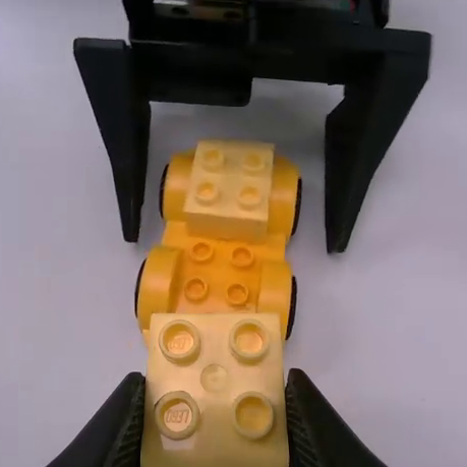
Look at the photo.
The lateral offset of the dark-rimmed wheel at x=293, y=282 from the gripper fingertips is 29 mm right.
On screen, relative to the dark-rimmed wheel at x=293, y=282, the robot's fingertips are lower.
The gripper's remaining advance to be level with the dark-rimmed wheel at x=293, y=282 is 63 mm.
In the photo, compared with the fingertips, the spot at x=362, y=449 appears lower.
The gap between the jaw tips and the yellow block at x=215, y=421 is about 11 mm.
